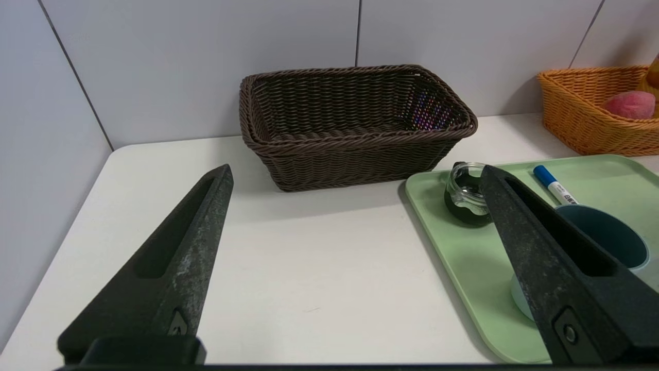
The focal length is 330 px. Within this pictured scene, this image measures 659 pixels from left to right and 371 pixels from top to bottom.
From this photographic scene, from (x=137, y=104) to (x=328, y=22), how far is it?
1.019 ft

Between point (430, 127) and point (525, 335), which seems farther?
point (430, 127)

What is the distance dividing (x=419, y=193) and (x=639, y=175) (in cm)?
33.7

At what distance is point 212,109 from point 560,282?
52.4 cm

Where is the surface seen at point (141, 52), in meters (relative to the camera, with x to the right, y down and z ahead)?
(-0.255, -0.180, 0.455)

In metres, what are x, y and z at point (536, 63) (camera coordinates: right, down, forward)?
(0.369, -0.209, 0.577)

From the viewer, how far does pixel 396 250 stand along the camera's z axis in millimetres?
380

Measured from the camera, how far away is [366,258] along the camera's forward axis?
371 mm

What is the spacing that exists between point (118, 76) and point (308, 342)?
0.44 m

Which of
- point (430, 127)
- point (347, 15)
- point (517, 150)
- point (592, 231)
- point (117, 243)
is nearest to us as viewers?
point (592, 231)

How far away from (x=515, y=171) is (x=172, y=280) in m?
0.52

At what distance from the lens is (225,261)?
1.206 ft

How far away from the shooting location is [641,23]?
568 mm

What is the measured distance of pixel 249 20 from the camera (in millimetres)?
455

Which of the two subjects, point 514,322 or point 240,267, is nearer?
point 514,322

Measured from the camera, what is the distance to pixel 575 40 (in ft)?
1.85

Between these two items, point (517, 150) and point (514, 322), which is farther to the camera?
point (517, 150)

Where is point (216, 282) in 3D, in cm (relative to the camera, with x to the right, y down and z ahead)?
(-11.6, 10.4, 34.8)

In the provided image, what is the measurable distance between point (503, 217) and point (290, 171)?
32.2 centimetres

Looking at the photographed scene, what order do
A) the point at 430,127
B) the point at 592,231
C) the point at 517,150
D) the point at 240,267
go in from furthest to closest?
the point at 517,150
the point at 430,127
the point at 240,267
the point at 592,231

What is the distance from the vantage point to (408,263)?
36.7 cm

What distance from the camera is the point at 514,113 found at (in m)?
0.64

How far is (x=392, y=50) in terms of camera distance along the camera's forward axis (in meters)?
0.52
